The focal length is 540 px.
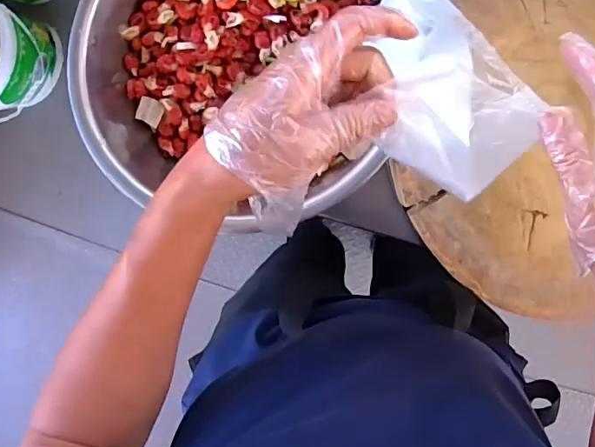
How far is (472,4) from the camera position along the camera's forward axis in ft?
1.692

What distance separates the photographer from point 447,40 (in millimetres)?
339

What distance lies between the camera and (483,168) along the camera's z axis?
355mm

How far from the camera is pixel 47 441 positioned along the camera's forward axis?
30.6 cm

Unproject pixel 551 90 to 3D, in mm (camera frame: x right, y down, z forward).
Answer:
(261, -145, 506)

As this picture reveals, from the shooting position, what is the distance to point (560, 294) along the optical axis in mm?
567

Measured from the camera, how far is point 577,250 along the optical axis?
29.9cm

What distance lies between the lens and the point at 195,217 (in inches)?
12.43

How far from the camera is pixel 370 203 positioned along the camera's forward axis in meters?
0.759

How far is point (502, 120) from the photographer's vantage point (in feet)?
1.246
